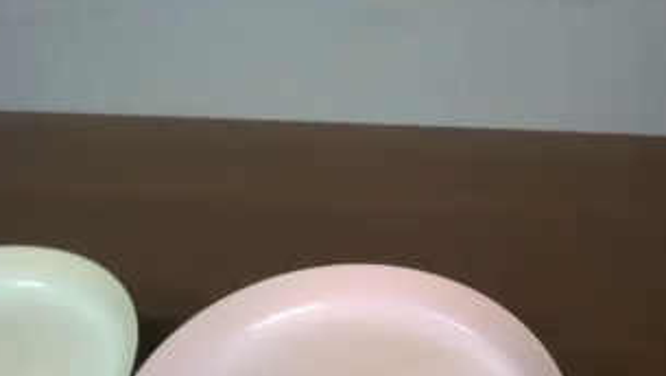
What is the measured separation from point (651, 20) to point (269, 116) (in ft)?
1.017

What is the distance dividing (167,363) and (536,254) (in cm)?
22.4

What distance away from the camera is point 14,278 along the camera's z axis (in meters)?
0.393

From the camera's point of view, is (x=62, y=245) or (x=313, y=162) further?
(x=313, y=162)

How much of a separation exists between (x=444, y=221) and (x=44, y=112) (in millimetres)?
380

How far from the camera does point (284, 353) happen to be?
33.3 centimetres

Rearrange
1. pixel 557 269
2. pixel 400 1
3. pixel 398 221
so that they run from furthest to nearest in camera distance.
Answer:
1. pixel 400 1
2. pixel 398 221
3. pixel 557 269

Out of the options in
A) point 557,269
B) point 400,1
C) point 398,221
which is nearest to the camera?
point 557,269

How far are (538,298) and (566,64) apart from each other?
8.81 inches

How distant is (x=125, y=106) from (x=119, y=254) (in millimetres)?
210

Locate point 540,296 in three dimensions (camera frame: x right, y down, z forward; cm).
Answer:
(11.6, 6.0, 38.2)

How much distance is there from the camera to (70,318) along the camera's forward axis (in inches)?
14.82

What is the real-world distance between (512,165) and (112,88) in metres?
0.339

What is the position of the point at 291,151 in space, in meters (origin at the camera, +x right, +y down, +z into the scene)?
(-0.031, -0.028, 0.570)

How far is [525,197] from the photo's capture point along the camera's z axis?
479 millimetres

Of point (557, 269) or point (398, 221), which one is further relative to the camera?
point (398, 221)

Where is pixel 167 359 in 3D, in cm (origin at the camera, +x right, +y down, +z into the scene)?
(-7.1, 7.4, 31.4)

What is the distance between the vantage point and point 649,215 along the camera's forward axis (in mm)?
447

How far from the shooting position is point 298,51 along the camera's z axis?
22.47 inches

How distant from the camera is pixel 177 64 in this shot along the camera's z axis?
59.7cm

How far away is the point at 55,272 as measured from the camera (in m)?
0.391

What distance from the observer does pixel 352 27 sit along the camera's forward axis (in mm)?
553

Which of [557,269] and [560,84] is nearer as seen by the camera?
[557,269]
